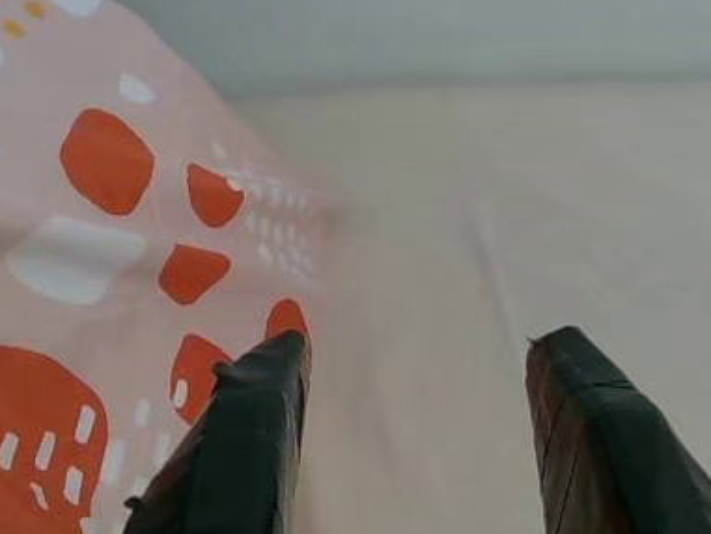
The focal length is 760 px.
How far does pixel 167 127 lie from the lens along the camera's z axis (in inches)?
17.28

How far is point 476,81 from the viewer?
844 mm

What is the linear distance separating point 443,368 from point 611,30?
1.581 feet

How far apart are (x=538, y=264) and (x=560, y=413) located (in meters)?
0.53

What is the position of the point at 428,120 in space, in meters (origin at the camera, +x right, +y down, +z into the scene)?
(0.076, -0.152, 0.789)

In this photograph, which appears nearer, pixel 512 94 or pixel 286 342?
pixel 286 342

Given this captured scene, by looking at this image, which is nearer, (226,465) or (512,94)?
(226,465)

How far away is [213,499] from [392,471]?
411 mm

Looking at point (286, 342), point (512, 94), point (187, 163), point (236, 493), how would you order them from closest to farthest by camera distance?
point (236, 493), point (286, 342), point (187, 163), point (512, 94)

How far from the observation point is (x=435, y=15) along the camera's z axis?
2.646 ft

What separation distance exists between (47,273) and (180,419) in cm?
8.5

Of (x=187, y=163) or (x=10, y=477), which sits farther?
(x=187, y=163)

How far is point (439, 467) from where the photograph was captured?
0.47m

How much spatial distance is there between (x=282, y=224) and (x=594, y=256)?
256mm

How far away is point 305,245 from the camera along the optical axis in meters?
0.57

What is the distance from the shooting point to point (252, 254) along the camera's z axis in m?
0.45

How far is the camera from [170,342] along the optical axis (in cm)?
35.8

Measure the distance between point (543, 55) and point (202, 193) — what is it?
52.9 centimetres

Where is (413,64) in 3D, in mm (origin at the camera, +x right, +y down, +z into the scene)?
(64, -222, 834)

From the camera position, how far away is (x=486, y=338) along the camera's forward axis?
54.4 centimetres

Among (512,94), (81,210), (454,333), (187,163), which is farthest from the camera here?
(512,94)

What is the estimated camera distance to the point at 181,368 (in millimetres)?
356

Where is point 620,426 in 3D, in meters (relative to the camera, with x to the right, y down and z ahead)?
(0.027, 0.016, 0.078)
